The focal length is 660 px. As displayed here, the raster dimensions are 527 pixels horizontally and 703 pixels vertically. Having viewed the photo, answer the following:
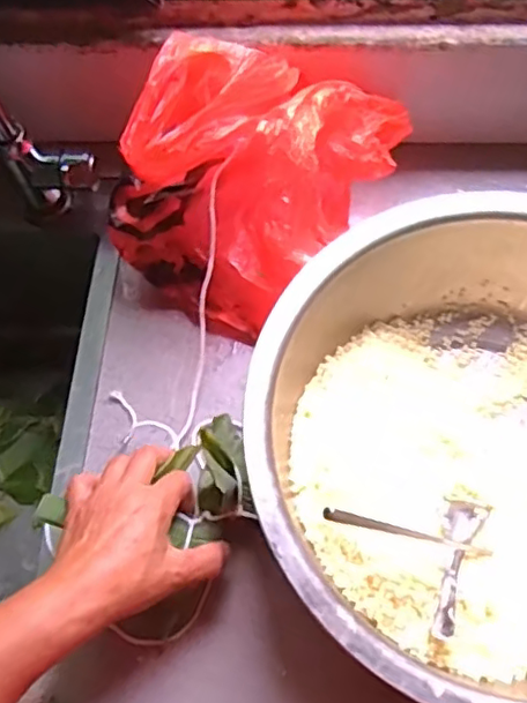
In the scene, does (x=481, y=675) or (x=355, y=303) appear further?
(x=355, y=303)

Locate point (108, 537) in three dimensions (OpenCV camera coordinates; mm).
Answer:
(-101, 121, 434)

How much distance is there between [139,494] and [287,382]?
0.142 meters

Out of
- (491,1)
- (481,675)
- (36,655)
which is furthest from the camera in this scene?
(491,1)

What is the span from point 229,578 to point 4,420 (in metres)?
0.401

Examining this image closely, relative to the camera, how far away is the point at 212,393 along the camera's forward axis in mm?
580

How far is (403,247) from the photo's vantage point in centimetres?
52.7

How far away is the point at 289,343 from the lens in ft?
1.604

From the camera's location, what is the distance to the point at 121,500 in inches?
18.02

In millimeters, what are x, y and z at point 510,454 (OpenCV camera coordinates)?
(198, 82, 532)

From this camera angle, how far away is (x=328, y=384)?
0.528m

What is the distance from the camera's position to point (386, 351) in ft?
1.832

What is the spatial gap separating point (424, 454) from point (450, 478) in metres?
0.026

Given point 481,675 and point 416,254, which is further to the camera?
point 416,254

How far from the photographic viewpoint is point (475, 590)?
44.8 centimetres

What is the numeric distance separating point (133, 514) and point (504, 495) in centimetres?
27.9

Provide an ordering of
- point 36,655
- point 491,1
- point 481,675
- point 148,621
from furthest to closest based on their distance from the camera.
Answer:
1. point 491,1
2. point 148,621
3. point 481,675
4. point 36,655

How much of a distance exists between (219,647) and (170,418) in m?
0.186

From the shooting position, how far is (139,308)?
619 millimetres

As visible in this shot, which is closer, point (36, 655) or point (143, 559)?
point (36, 655)

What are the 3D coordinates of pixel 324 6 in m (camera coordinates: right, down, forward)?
(0.052, -0.295, 0.560)

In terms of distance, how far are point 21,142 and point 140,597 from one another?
0.404m

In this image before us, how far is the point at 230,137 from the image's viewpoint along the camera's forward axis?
1.673 feet
